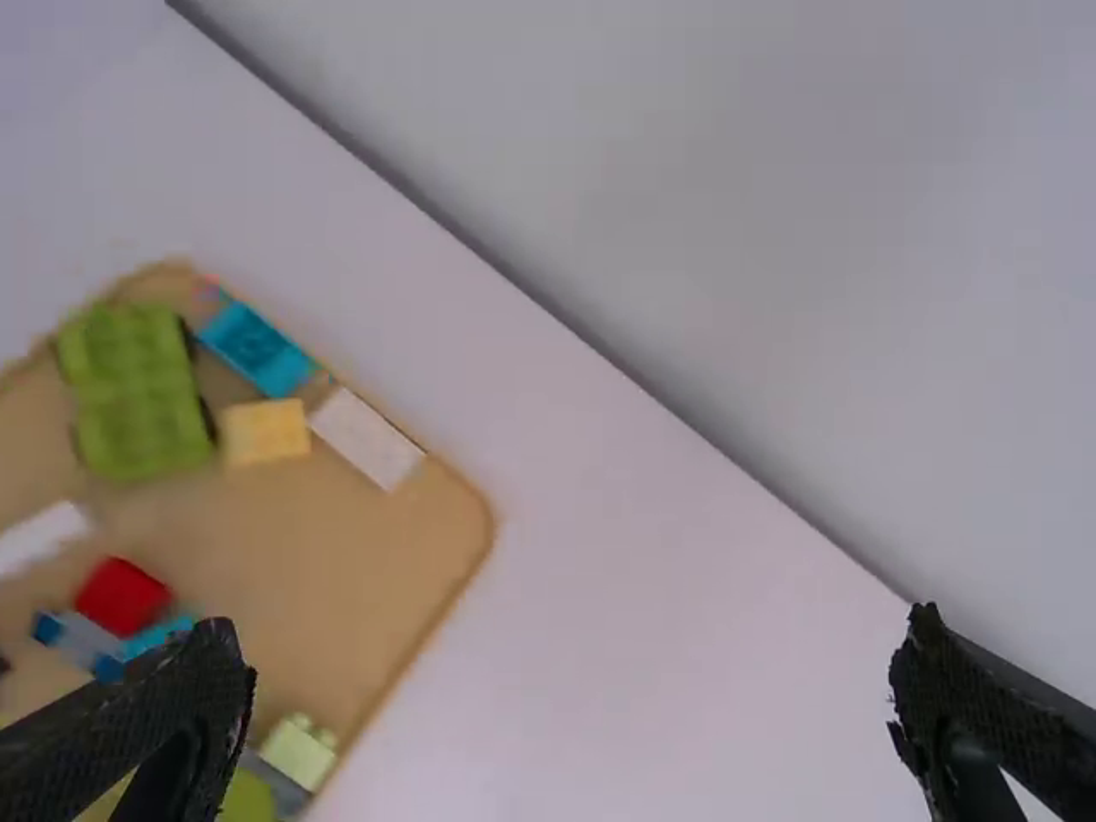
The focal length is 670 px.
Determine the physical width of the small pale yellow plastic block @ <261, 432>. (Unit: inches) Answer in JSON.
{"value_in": 1.3}
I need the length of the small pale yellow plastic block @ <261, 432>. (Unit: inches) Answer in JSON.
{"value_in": 1.8}
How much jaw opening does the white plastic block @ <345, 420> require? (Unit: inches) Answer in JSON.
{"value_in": 1.3}
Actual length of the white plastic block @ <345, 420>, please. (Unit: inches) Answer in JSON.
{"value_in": 2.5}
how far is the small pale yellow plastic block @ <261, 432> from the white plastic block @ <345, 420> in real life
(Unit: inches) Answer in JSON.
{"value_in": 1.8}
